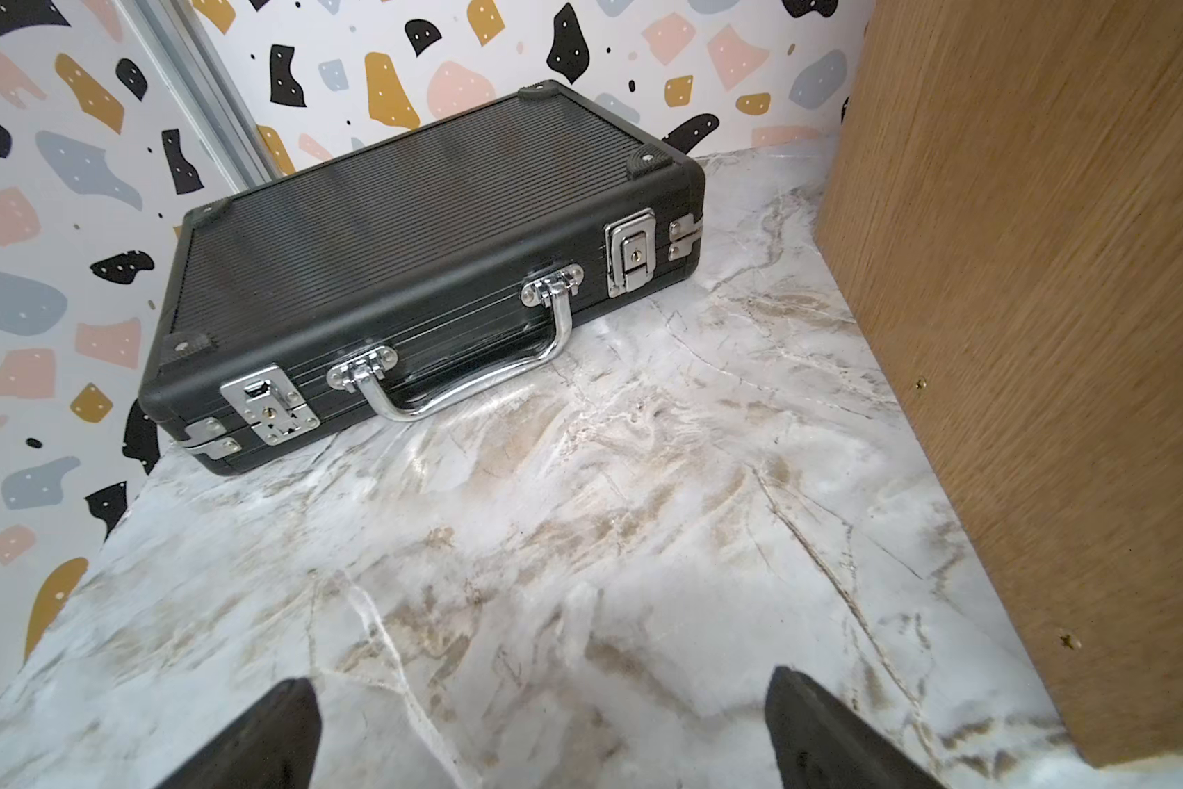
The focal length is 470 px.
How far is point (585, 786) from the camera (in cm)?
14.7
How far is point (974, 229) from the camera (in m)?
0.16
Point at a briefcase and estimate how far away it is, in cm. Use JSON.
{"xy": [391, 279], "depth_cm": 22.8}
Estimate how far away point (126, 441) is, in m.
0.32
